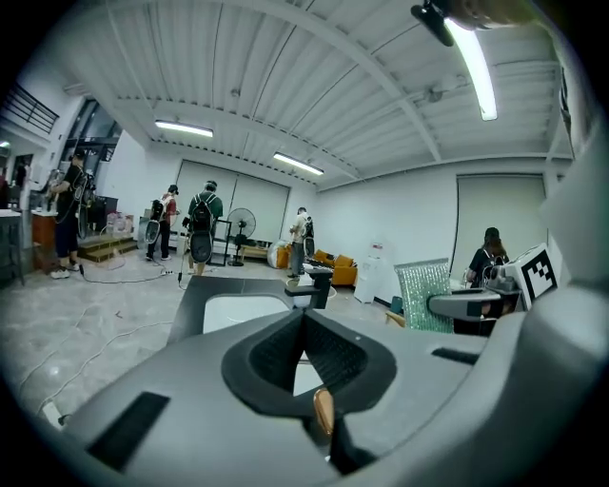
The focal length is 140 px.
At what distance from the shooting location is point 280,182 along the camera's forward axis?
453.2 centimetres

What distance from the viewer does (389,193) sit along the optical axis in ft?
9.318

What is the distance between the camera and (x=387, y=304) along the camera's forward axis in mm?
2435

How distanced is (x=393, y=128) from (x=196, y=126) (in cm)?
333.7

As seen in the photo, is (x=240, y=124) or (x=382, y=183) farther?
(x=382, y=183)

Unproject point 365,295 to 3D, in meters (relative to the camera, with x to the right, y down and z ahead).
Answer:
(1.231, 1.069, 2.576)

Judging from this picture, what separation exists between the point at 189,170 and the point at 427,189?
5830 millimetres

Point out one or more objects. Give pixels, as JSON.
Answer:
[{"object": "knob", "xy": [324, 412]}]

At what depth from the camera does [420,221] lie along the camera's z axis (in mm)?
2229

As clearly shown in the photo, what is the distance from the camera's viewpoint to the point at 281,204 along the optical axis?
4.788m

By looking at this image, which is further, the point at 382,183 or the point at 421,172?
the point at 382,183

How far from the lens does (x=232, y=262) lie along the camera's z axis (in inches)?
131.57

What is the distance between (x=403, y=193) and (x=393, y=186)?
31.8 centimetres

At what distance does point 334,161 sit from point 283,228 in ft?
9.034

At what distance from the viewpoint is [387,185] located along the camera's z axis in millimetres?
2894

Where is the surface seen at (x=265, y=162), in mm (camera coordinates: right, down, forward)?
(-1094, -2334, 3853)

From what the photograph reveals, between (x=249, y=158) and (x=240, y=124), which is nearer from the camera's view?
(x=240, y=124)

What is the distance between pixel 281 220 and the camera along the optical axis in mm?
4860
